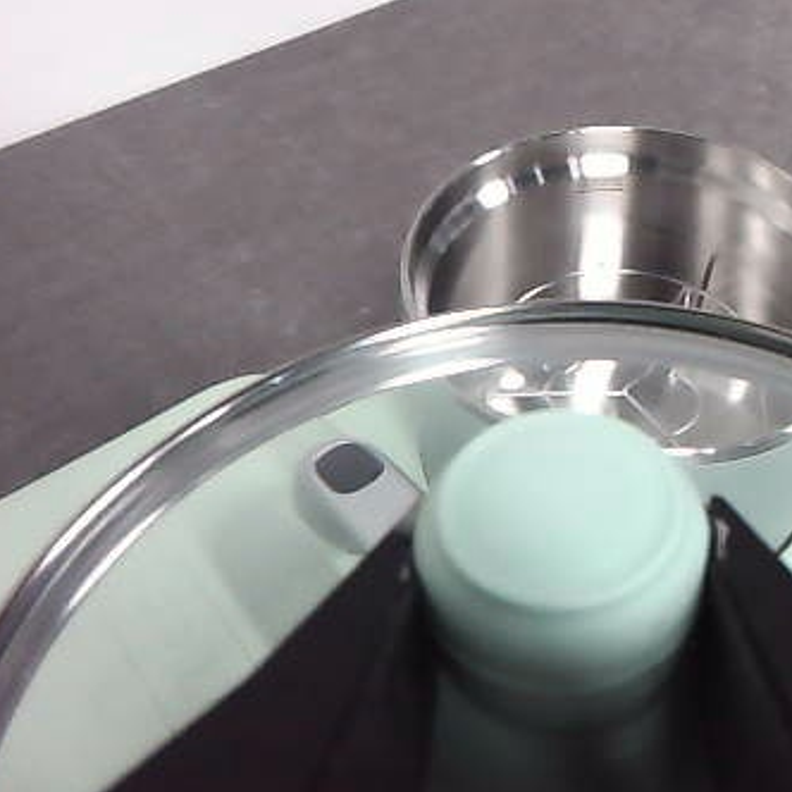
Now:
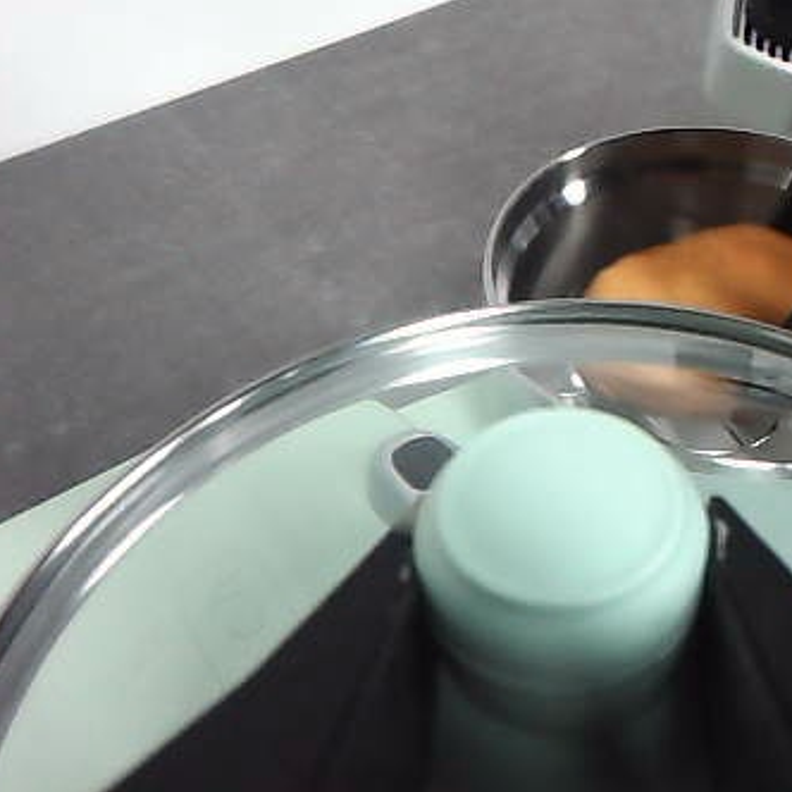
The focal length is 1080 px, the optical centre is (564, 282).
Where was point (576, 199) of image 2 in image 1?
[493, 201]
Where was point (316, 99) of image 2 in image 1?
[243, 107]
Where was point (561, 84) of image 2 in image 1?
[490, 87]
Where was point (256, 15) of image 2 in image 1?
[180, 25]
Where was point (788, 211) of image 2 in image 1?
moved
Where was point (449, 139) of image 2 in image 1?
[378, 144]
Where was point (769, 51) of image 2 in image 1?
moved
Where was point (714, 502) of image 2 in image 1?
on the gripper
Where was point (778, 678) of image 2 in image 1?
on the gripper
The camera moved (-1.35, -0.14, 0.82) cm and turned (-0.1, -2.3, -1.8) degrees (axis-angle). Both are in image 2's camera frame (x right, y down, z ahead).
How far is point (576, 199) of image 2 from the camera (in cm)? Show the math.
Same point in image 1: (493, 201)
Lens distortion: small
Without the rotation = (493, 201) rotated by (0.1, 2.3, 1.8) degrees = (539, 198)
Disparity in x = 539 - 576 = -37 px
Pixels from centre = 539 - 564 = -25 px
Depth = (focal length * move right - pixels from centre * move ahead) / disparity = (1080 * (-1.35) - (-25) * 0.82) / (-37) = (-1458 - (-20.5)) / (-37) = -1437.5 / (-37) = 38.9 cm
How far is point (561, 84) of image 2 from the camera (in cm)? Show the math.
Same point in image 1: (490, 87)
Lens distortion: small
Without the rotation = (490, 87) rotated by (0.1, 2.3, 1.8) degrees = (540, 84)
Disparity in x = 540 - 561 = -21 px
Pixels from centre = 540 - 564 = -24 px
Depth = (focal length * move right - pixels from centre * move ahead) / disparity = (1080 * (-1.35) - (-24) * 0.82) / (-21) = (-1458 - (-19.68)) / (-21) = -1438.32 / (-21) = 68.5 cm
